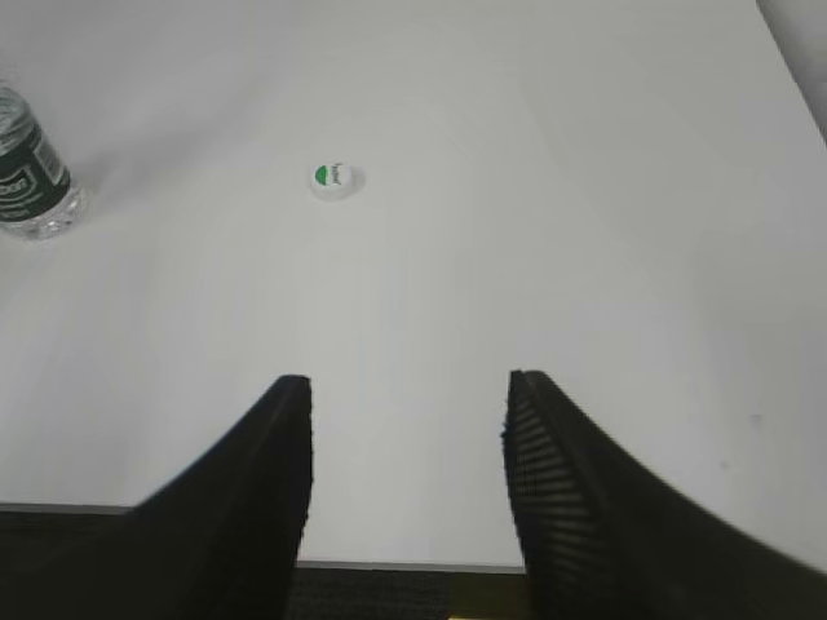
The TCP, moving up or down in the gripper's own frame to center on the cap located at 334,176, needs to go 4.5 centimetres down.
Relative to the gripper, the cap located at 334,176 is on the left.
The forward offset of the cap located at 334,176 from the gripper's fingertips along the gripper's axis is 35.5 centimetres.
